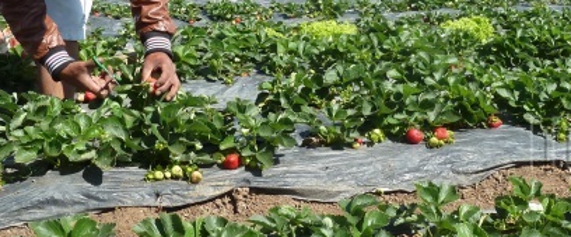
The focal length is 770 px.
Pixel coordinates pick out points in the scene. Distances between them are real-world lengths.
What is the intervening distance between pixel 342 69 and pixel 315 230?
7.47ft

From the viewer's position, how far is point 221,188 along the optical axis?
3977 mm

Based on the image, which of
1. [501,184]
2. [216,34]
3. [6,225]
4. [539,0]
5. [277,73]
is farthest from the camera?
[539,0]

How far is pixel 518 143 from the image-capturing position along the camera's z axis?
462 centimetres

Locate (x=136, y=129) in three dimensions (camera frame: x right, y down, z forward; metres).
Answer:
(-0.77, 0.06, 4.09)

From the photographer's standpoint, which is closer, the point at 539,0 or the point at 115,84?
the point at 115,84

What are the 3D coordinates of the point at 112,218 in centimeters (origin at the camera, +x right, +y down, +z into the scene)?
(-83, 48, 381)

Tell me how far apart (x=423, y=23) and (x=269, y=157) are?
5.44 m

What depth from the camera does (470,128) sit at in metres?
4.85

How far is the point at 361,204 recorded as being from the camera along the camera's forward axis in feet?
10.8

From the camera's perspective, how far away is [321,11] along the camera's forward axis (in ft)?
33.1

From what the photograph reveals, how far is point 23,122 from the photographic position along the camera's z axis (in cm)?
414

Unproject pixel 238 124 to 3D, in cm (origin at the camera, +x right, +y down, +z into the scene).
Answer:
(-27, 3, 448)

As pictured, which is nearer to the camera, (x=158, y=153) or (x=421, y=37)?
(x=158, y=153)

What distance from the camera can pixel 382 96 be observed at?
15.3 ft

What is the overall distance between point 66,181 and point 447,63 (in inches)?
113

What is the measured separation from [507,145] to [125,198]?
7.40 feet

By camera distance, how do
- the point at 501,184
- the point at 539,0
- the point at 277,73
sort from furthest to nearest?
the point at 539,0
the point at 277,73
the point at 501,184

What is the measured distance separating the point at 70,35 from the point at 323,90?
65.7 inches

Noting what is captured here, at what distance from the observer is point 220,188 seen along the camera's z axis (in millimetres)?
3978

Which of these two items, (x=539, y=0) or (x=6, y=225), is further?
(x=539, y=0)

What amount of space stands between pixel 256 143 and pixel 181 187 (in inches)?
20.2

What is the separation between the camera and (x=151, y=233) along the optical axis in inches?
117
